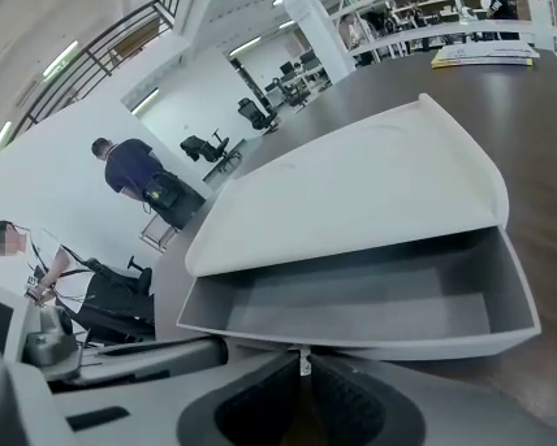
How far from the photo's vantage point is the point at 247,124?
4745 mm

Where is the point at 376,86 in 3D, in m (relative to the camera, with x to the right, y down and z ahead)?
(0.254, -0.389, 0.463)

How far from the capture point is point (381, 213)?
9.4 cm

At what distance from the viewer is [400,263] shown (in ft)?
0.416

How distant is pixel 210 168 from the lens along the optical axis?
4.429m

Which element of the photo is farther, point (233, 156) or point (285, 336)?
point (233, 156)

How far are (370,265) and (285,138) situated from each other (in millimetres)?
499

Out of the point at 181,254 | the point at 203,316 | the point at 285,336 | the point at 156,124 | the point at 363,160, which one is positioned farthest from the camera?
the point at 156,124

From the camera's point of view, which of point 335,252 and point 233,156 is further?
point 233,156

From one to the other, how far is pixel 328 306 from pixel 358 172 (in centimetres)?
10.3

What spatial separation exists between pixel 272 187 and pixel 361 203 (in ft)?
0.309

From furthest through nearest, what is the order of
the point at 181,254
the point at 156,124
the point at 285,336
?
the point at 156,124 > the point at 181,254 > the point at 285,336

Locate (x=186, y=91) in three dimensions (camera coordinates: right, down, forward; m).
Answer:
(-2.042, -2.914, 3.936)

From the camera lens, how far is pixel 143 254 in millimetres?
2114

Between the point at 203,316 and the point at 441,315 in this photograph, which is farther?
the point at 203,316

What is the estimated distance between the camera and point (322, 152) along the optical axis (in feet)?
0.552

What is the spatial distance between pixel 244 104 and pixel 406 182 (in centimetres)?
506.1

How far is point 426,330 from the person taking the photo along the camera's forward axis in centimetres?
8.8

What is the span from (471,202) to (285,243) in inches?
4.11

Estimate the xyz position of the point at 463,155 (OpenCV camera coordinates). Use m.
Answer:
(0.095, -0.040, 0.077)

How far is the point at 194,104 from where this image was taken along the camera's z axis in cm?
408.3

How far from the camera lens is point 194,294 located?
190 millimetres

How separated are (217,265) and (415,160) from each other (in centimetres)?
16.4
